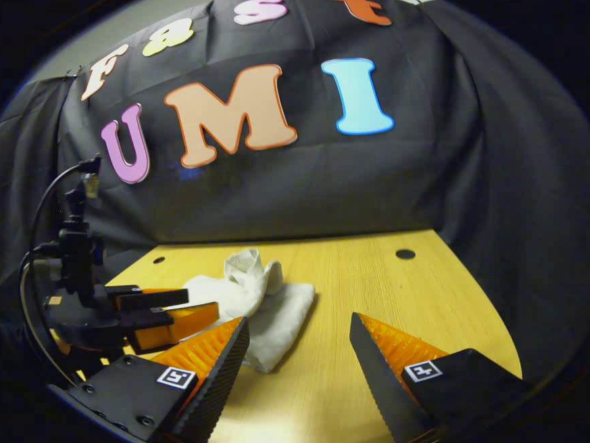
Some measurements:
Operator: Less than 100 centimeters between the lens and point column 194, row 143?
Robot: yep
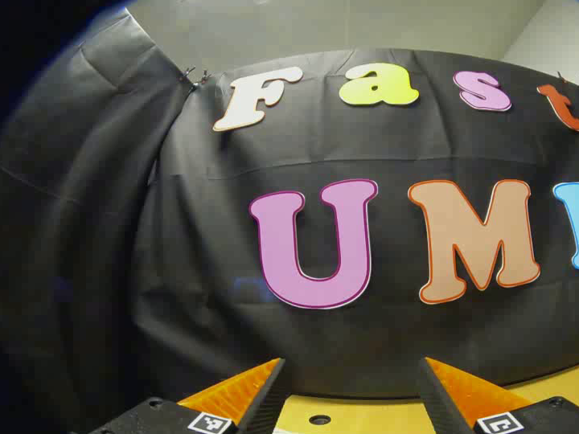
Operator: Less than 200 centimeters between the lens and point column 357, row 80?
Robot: yep
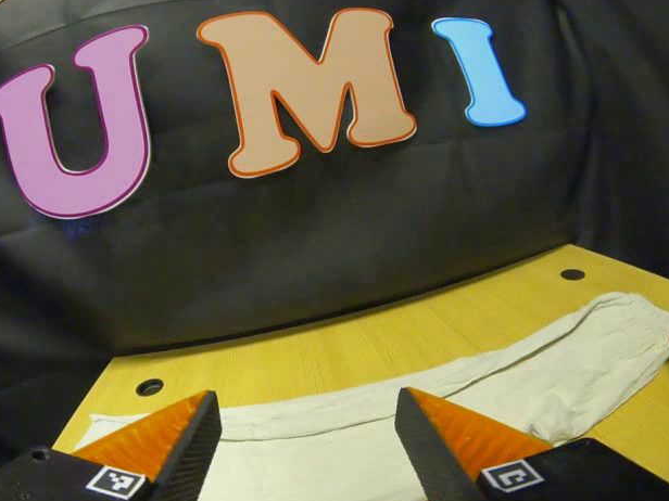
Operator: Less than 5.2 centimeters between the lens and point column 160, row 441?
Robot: nope
